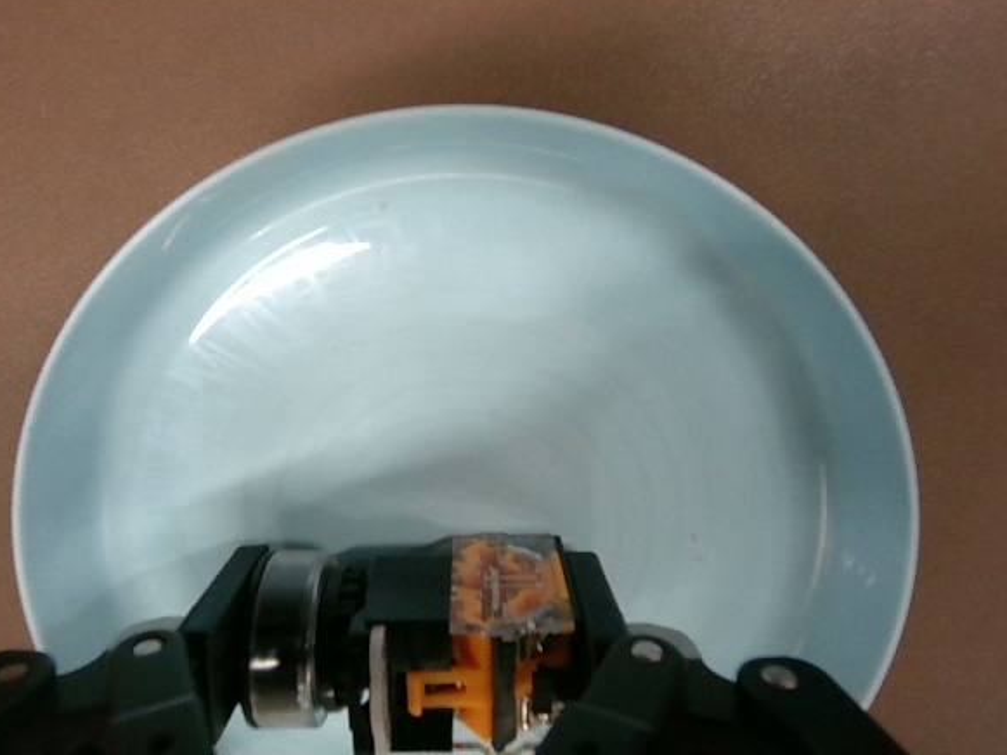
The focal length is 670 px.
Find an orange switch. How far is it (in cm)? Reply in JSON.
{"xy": [496, 619], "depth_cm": 12.4}
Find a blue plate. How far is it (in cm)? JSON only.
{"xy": [418, 236], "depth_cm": 13.4}
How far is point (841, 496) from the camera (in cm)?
14.0
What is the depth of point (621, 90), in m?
0.136
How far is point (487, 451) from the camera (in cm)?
14.6
